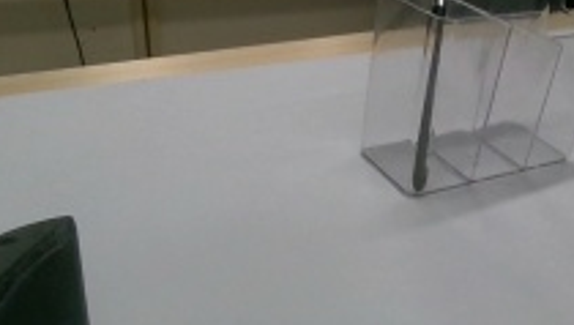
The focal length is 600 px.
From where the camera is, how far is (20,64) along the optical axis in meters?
1.407

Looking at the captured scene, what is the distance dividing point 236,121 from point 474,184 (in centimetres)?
15.7

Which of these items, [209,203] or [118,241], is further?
[209,203]

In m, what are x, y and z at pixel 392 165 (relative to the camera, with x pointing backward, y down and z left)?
(-0.335, 0.002, -0.060)

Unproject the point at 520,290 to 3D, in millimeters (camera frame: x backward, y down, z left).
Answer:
(-266, 59, -107)

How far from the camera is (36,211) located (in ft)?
0.994

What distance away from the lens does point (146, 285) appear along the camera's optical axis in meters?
0.259

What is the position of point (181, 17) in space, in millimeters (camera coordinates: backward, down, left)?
(-1572, -373, 272)

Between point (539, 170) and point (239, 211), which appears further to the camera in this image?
point (539, 170)

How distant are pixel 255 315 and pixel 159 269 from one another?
0.052m

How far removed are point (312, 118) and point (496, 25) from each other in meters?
0.147

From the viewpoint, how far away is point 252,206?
12.36 inches

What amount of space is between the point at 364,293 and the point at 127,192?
0.141 m

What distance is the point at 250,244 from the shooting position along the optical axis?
0.940ft

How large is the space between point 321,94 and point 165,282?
22.1cm

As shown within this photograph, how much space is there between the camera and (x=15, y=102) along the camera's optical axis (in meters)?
0.406

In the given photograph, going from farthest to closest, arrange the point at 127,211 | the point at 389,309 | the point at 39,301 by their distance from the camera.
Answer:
the point at 127,211, the point at 389,309, the point at 39,301

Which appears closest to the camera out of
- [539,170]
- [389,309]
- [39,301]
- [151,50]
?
[39,301]

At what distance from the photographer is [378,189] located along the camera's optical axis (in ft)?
1.092

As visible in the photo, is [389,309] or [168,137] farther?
[168,137]

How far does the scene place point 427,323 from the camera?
245 mm

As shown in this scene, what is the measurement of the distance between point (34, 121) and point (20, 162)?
0.158 ft

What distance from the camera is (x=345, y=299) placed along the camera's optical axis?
0.256 metres
